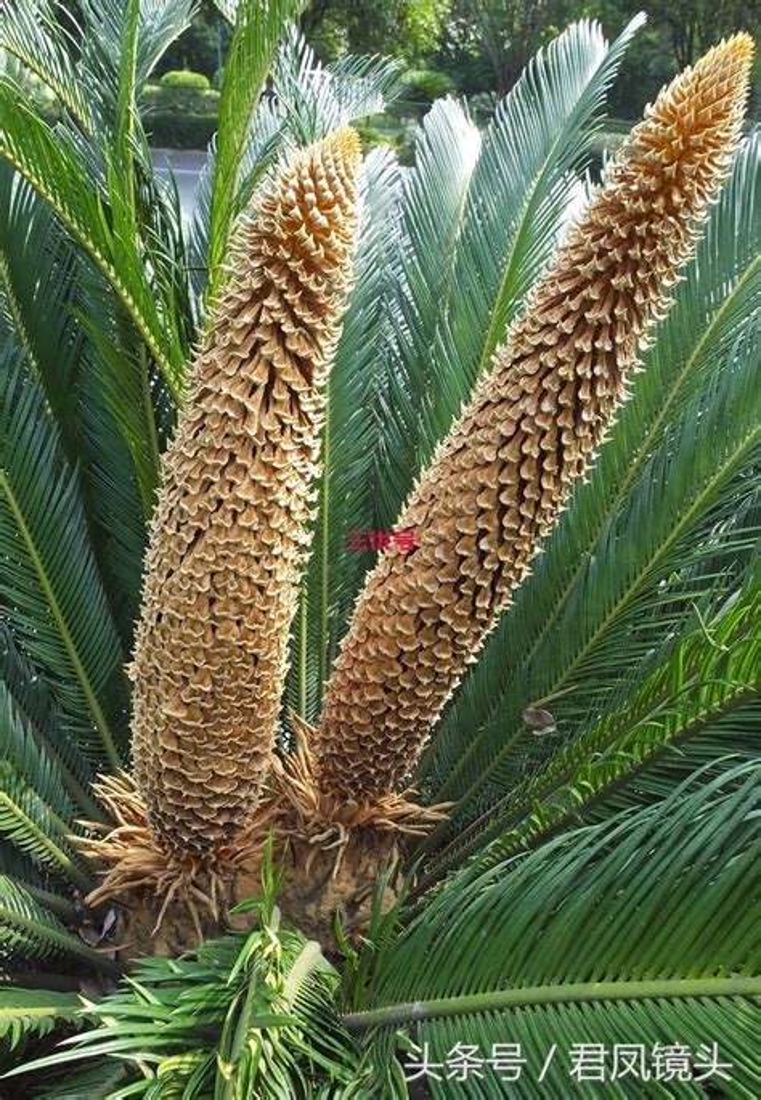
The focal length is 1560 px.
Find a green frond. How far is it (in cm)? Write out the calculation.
Location: (349, 444)
Edges: (310, 718), (387, 154)
Apparent size = √((387 - 310)² + (718 - 154)²) = 569 px
Real size ≈ 45.1 cm
Depth = focal length × real size / apparent size = 1560 × 45.1 / 569 = 123.6 cm
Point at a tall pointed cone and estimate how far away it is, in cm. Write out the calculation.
Location: (525, 439)
Edges: (333, 798), (744, 34)
Apparent size = √((744 - 333)² + (798 - 34)²) = 868 px
Real size ≈ 52.2 cm
Depth = focal length × real size / apparent size = 1560 × 52.2 / 868 = 93.8 cm
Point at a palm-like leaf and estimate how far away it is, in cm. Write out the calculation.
Location: (487, 246)
Edges: (381, 525), (588, 24)
Apparent size = √((588 - 381)² + (525 - 24)²) = 542 px
Real size ≈ 43.2 cm
Depth = focal length × real size / apparent size = 1560 × 43.2 / 542 = 124.3 cm
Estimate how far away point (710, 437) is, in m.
1.066
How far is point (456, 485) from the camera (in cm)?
95.6
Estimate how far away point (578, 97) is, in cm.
124.5
